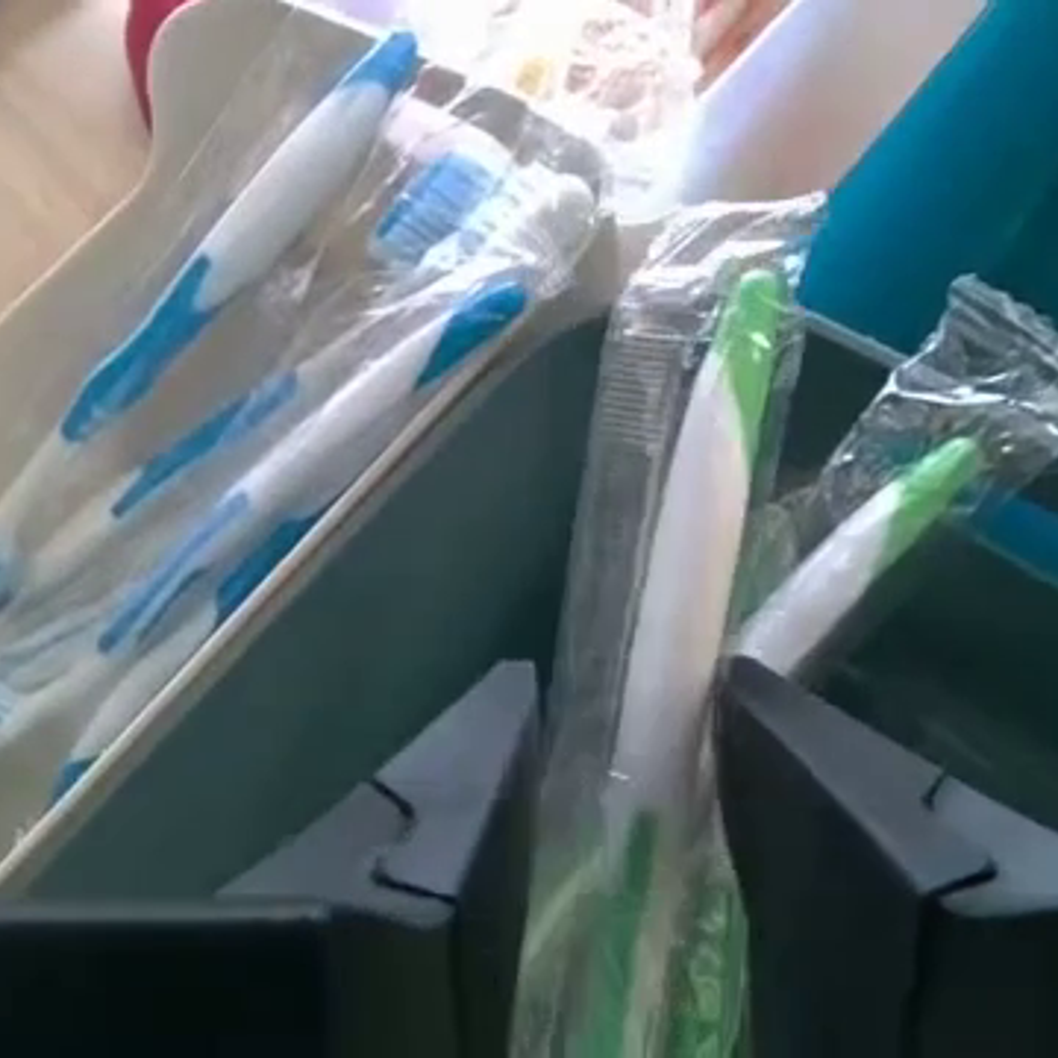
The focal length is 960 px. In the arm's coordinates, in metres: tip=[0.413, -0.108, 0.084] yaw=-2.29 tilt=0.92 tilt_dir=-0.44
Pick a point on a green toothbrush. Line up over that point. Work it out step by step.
Green toothbrush: pixel (683, 559)
Where the gripper would land: (667, 723)
Gap right in the picture ≈ 0.005 m
Gap up in the picture ≈ 0.018 m
Picture right, in the arm's axes = (cos(yaw), sin(yaw)) = (cos(-2.29), sin(-2.29)) = (-0.659, -0.752)
Picture up, in the arm's axes = (-sin(yaw), cos(yaw)) = (0.752, -0.659)
Move = gap right * picture right + gap up * picture up = 0.005 * (-0.659, -0.752) + 0.018 * (0.752, -0.659) = (0.010, -0.016) m
New position = tip + move = (0.413, -0.108) + (0.010, -0.016) = (0.423, -0.124) m
Length of the move = sqrt(0.010^2 + (-0.016)^2) = 0.019 m
Lined up before the move (within 0.02 m)? 0.019 < 0.02, so yes
